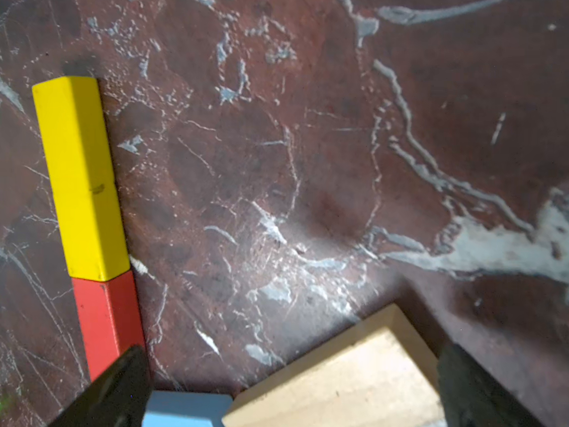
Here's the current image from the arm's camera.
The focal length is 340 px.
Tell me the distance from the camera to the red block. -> ~16.4cm
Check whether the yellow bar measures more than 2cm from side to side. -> Yes
